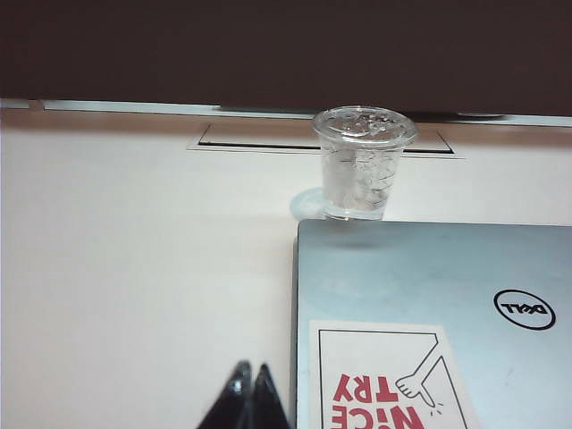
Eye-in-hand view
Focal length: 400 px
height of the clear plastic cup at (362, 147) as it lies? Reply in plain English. I'd say 4.3 in.
